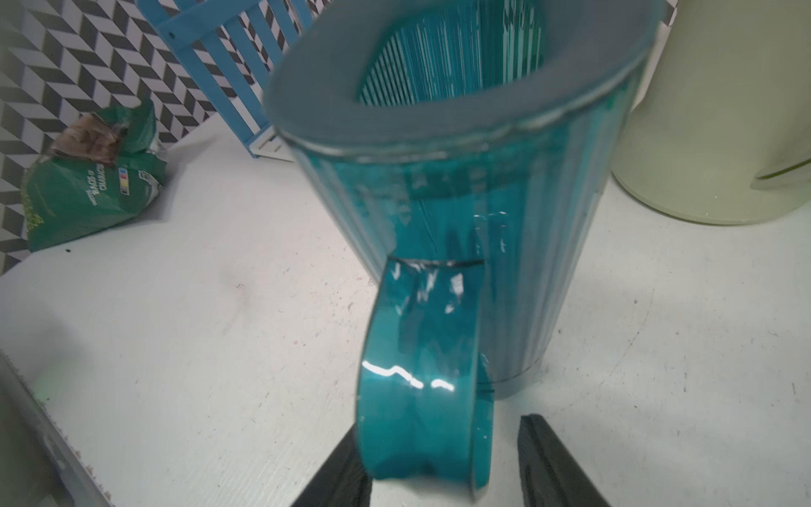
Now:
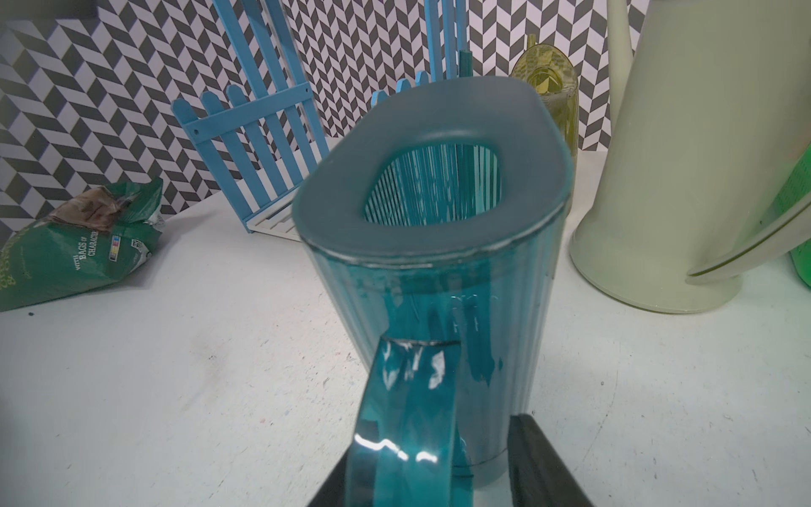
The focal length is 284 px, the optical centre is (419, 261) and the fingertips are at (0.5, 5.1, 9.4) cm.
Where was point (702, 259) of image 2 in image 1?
[777, 158]
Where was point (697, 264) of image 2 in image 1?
[770, 164]
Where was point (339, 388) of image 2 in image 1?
[364, 311]
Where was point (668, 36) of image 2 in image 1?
out of view
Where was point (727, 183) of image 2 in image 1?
out of view
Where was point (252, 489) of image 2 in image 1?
[295, 400]
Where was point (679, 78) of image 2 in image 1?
out of view
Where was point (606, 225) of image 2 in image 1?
[658, 124]
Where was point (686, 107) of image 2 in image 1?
out of view
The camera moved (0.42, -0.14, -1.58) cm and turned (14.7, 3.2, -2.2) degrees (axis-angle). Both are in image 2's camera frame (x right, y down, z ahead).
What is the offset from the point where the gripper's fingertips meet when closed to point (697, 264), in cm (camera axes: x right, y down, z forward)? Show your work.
Match in image 1: (770, 164)
Lens distortion: small, but non-square pixels can throw off triangulation
Estimated depth ≈ 21.3 cm
Right of the camera = (x − centre x) × depth ÷ focal length = (697 − 419) × 21.3 ÷ 284 = 20.9 cm
Down from the camera = (y − centre y) × depth ÷ focal length = (264 − 261) × 21.3 ÷ 284 = 0.2 cm
Offset = (right, down, depth) − fingertips = (20.9, 0.2, 21.3) − (0.5, 5.1, 9.4) = (20.4, -4.9, 11.9) cm
Between the fingers? no
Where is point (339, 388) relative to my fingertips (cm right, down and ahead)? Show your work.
Match in image 1: (364, 311)
Lens distortion: small
With the camera's turn undone = (364, 311) rotated by (-14.7, -3.2, 2.2) degrees = (338, 390)
Shift in y = 390 − 388 = 2 px, too small to triangulate
Estimated depth ≈ 22.9 cm
Right of the camera ≈ -6.5 cm
Down from the camera ≈ 9.5 cm
Offset = (right, down, depth) − fingertips = (-6.5, 9.5, 22.9) − (0.5, 5.1, 9.4) = (-7.0, 4.4, 13.5) cm
Between the fingers? no
